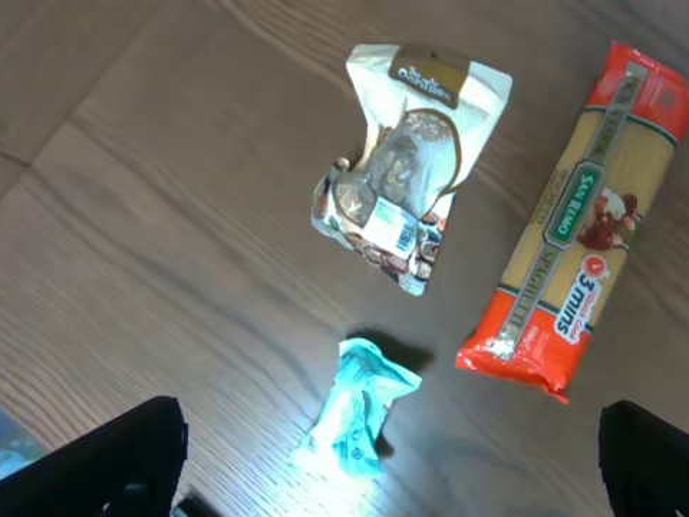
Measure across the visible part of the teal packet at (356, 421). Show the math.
Physical span ~ 9.9 cm
Opposite edges: (336, 472), (382, 356)
Apparent span = sqrt((382 - 336)**2 + (472 - 356)**2) = 125 px
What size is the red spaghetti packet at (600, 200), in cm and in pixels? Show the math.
Physical span ~ 30.3 cm
Opposite edges: (511, 379), (667, 68)
Apparent span = sqrt((667 - 511)**2 + (379 - 68)**2) = 348 px
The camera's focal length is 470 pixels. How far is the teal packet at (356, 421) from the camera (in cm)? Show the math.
Depth = focal length * physical span / apparent span = 470 * 9.9 / 125 = 37.2 cm
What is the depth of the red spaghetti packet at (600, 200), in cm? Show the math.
Depth = focal length * physical span / apparent span = 470 * 30.3 / 348 = 40.9 cm
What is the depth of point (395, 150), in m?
0.412
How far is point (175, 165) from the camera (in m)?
0.469
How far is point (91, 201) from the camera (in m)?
0.472
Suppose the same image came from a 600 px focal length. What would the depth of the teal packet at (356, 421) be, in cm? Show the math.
Depth = focal length * physical span / apparent span = 600 * 9.9 / 125 = 47.5 cm
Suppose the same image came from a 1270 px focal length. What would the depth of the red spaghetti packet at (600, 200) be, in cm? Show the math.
Depth = focal length * physical span / apparent span = 1270 * 30.3 / 348 = 110.6 cm
